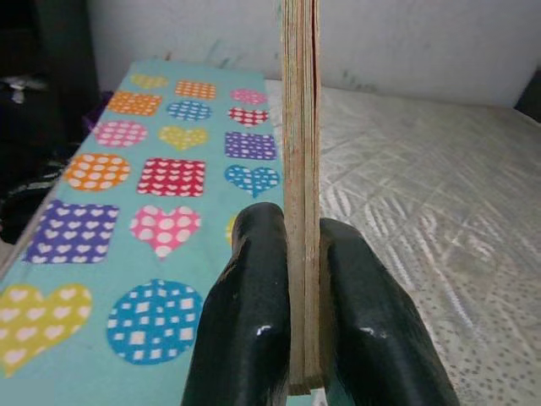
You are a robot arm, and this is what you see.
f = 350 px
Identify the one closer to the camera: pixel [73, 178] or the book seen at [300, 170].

The book seen at [300, 170].

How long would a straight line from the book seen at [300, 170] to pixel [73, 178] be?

718 millimetres.

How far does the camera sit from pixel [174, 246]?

585 millimetres.

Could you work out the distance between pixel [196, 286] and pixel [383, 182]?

557 millimetres.

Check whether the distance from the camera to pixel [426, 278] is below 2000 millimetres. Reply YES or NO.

YES.

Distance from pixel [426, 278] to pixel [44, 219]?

669 millimetres.

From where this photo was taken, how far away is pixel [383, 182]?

875 millimetres.

